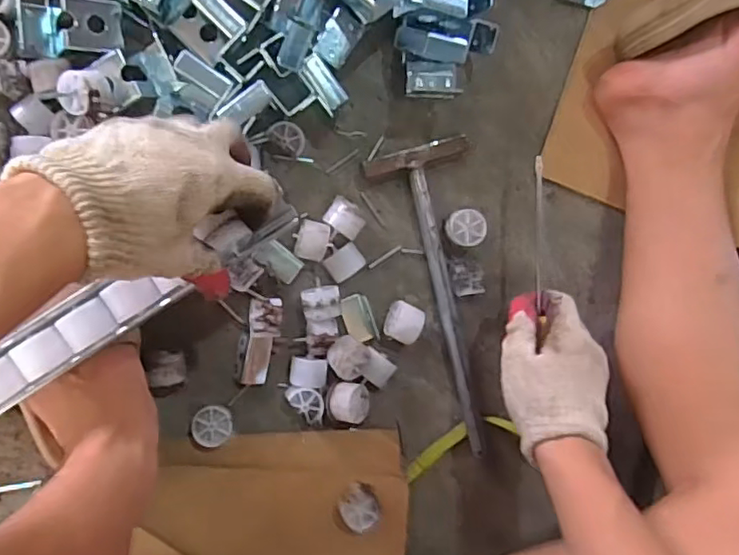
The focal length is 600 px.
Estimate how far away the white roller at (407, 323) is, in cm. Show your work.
Opposite edges: (412, 304), (395, 342)
Actual span: about 3.8 cm
Span in the image = sqrt((412 - 395)^2 + (342 - 304)^2) = 42 px
Distance from the camera = focal length * actual span / span in the image = 600 * 3.8 / 42 = 54.3 cm
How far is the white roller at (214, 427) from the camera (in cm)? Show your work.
Opposite edges: (211, 405), (211, 449)
Actual span: about 4.0 cm
Span in the image = 449 - 405 = 44 px
Distance from the camera = focal length * actual span / span in the image = 600 * 4.0 / 44 = 54.5 cm
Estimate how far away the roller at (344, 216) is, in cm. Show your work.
Opposite edges: (328, 208), (361, 231)
Actual span: about 3.7 cm
Span in the image = sqrt((361 - 328)^2 + (231 - 208)^2) = 40 px
Distance from the camera = focal length * actual span / span in the image = 600 * 3.7 / 40 = 55.5 cm
